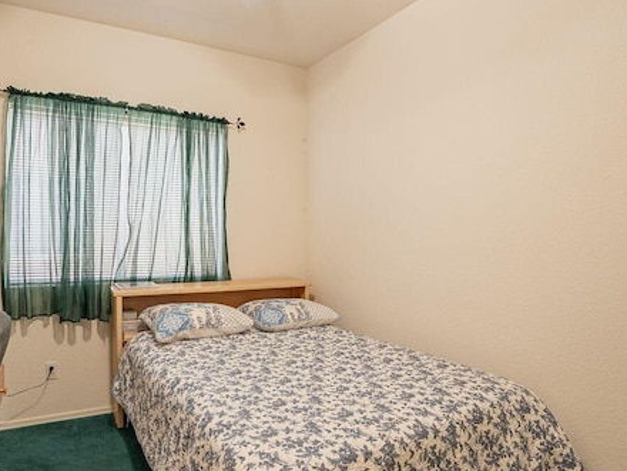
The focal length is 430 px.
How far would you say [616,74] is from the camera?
1.90m

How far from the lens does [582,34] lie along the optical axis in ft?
6.59

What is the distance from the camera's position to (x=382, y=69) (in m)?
3.04

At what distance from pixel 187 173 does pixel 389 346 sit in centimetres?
188

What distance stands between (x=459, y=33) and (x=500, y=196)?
97 cm

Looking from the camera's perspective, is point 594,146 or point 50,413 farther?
point 50,413

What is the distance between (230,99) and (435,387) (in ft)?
8.54

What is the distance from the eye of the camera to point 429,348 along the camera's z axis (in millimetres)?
2700

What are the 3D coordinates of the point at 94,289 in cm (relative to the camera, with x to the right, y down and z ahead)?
(-151, 37, 285)

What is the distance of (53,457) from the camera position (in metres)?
2.34

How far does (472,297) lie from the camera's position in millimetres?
2458

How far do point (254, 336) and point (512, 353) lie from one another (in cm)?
147

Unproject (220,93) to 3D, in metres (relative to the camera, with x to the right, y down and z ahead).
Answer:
(-0.75, -1.13, 3.39)

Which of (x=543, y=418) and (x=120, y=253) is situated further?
(x=120, y=253)

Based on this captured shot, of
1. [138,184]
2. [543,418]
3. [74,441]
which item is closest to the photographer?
[543,418]

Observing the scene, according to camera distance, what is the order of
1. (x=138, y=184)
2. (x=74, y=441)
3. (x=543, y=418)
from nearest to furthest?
(x=543, y=418) < (x=74, y=441) < (x=138, y=184)

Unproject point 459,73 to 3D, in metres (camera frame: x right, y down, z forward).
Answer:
(0.81, -0.92, 2.52)

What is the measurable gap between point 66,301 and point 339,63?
2.67 metres

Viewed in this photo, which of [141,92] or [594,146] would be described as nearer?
[594,146]

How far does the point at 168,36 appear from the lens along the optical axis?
10.3 ft

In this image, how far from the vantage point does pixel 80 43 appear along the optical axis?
2.83 metres

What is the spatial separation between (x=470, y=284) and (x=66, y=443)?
8.41 ft

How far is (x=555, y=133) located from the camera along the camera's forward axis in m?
2.10
